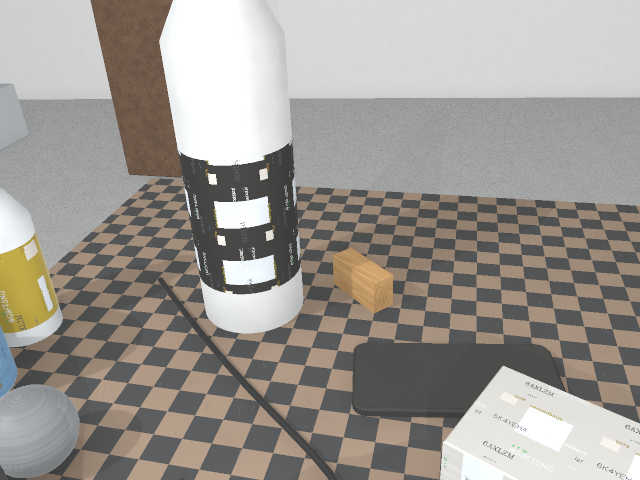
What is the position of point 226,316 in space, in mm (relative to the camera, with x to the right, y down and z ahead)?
(-78, 64, 499)

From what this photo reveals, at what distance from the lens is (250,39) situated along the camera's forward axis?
1.290 feet

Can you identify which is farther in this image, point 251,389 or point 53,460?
point 251,389

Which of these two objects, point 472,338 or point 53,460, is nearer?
point 53,460

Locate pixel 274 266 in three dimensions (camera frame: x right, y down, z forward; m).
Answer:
(-0.036, 0.021, 0.479)

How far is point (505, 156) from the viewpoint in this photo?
284.5 cm

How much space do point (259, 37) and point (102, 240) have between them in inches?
13.82

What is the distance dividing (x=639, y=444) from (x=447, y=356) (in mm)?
175

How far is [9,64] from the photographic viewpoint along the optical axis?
396.0 centimetres

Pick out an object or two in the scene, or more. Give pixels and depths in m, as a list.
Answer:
- phone (438,375): 0.438 m
- block (363,280): 0.515 m

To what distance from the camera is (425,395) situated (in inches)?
16.58

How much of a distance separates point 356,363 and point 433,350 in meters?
0.061

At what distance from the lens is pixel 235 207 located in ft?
1.457

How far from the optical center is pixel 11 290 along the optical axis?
1.562ft

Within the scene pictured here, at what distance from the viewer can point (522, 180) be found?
260.6 cm

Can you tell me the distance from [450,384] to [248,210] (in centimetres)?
19.4

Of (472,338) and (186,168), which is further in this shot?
(472,338)

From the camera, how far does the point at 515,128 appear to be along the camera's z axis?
316.6 centimetres
